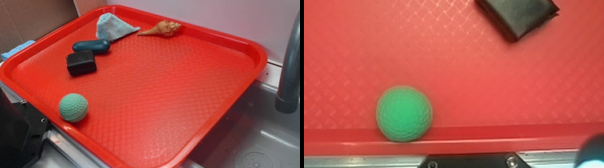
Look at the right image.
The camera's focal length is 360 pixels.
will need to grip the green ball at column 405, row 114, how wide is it About 4.0cm across.
